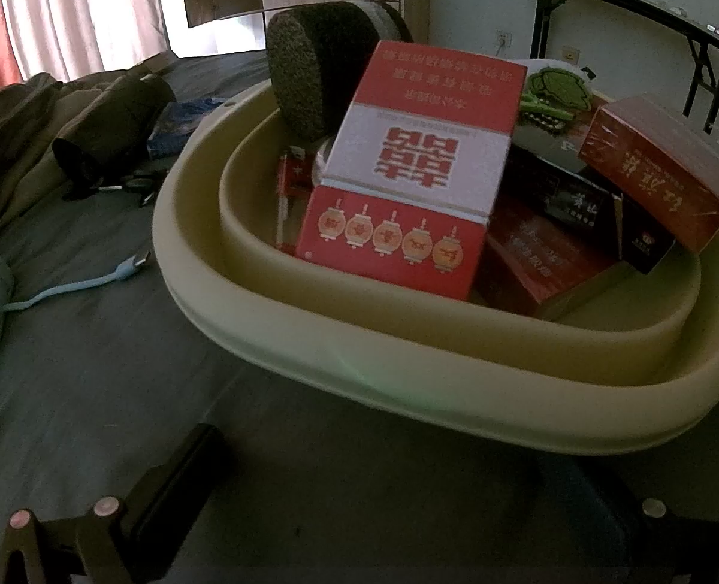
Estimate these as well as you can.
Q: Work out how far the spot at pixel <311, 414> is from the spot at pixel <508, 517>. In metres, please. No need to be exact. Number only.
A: 0.07
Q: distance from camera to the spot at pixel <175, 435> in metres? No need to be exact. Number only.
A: 0.11
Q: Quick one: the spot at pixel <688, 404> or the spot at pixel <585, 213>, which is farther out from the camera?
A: spot at pixel <585, 213>
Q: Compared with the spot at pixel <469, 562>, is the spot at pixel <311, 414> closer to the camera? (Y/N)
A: N
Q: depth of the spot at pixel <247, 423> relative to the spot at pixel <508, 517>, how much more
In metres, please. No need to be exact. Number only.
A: 0.02
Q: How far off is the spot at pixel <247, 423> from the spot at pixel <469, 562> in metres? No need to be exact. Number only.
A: 0.08
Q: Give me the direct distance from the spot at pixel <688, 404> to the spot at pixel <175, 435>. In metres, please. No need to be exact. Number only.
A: 0.15
